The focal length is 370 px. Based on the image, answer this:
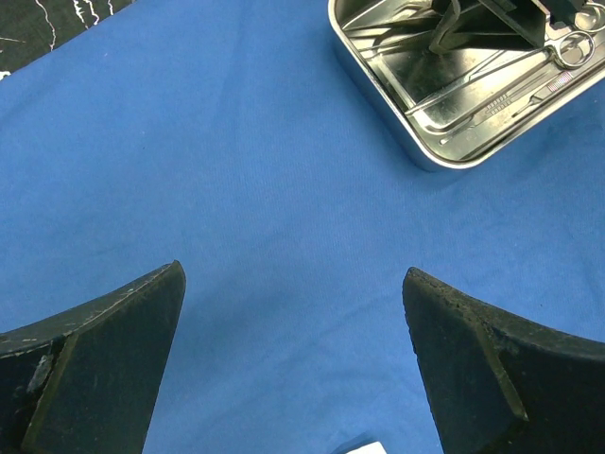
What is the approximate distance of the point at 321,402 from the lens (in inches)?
10.61

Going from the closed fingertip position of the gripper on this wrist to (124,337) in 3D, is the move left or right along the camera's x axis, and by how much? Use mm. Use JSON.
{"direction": "left", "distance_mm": 45}

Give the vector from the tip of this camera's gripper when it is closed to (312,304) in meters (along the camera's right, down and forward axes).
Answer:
(0.014, 0.036, 0.127)

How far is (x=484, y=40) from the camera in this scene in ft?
0.824

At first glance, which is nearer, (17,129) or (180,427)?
(180,427)

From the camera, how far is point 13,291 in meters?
0.279

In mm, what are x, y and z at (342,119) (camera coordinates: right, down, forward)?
(37, -86, 290)

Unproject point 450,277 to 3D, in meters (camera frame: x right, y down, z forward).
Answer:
(0.116, 0.036, 0.278)

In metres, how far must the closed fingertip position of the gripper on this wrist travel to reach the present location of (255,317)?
0.137

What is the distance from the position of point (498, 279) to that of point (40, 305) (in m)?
0.347

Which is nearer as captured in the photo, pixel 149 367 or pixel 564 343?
pixel 564 343

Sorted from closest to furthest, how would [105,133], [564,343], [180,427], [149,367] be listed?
[564,343]
[149,367]
[180,427]
[105,133]

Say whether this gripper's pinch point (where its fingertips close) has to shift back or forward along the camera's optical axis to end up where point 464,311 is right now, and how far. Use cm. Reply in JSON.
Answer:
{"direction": "back", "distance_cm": 5.2}

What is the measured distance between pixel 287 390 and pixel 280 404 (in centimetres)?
1.2

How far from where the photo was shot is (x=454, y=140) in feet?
0.944

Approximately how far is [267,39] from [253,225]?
0.151 m

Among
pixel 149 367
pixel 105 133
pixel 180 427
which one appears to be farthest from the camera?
pixel 105 133

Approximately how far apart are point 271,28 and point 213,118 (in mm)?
88

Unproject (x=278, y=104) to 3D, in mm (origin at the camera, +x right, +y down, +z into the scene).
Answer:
(-13, -98, 291)

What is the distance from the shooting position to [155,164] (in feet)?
0.941

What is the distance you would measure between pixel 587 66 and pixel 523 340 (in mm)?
321

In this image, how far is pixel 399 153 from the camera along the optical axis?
0.287 metres

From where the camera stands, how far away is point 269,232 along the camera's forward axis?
28.2cm

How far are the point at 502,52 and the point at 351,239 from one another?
7.68 inches

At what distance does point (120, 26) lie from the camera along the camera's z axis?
0.978ft

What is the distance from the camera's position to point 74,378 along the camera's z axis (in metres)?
0.078

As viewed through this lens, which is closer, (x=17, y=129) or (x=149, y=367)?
(x=149, y=367)
